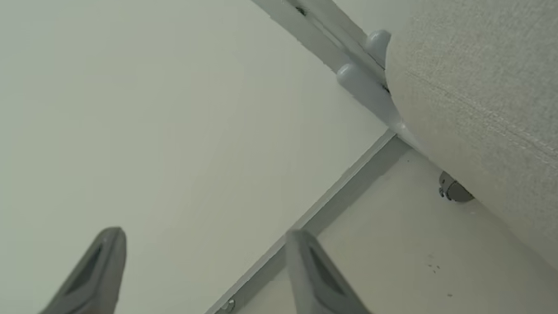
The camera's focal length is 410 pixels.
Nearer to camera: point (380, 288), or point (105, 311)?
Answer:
point (105, 311)
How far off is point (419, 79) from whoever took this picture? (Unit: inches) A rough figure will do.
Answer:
about 17 inches
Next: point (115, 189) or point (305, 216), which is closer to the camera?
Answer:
point (115, 189)
